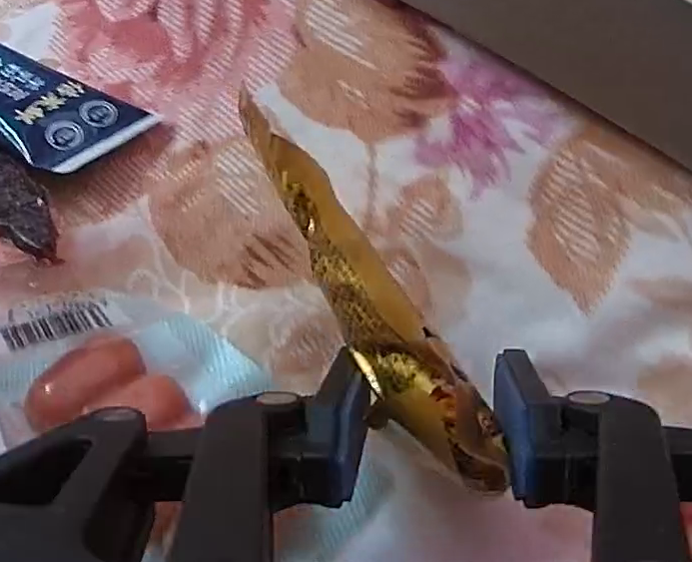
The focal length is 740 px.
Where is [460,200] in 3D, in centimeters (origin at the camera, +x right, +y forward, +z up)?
(2.9, 18.4, 2.0)

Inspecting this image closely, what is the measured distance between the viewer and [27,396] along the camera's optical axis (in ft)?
0.51

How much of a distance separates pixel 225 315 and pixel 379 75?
7.6 cm

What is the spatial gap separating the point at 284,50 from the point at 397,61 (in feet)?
0.13

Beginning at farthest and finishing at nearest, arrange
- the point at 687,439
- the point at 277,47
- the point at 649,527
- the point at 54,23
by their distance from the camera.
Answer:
the point at 54,23 → the point at 277,47 → the point at 687,439 → the point at 649,527

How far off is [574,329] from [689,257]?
3.2 cm

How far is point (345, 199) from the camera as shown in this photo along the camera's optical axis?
204 millimetres

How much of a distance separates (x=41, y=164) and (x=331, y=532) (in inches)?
5.22

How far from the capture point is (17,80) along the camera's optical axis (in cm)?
22.9

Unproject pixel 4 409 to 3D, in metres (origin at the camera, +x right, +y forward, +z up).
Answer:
(-0.078, 0.154, -0.031)

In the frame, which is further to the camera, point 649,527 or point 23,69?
point 23,69

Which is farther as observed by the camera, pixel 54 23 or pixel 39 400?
pixel 54 23

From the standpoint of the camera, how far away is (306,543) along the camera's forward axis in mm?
150

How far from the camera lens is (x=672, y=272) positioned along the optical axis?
15.4cm

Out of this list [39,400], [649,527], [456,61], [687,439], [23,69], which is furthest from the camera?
[23,69]

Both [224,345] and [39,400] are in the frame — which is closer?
[39,400]

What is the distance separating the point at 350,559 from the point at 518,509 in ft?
0.13

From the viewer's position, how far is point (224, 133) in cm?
22.4

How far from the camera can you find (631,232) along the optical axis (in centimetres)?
15.9

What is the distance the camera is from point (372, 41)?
194 mm

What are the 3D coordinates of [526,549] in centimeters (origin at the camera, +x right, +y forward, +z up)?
(3.8, 15.2, -6.0)

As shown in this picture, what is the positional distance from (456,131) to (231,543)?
13.5 cm

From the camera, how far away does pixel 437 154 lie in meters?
0.19
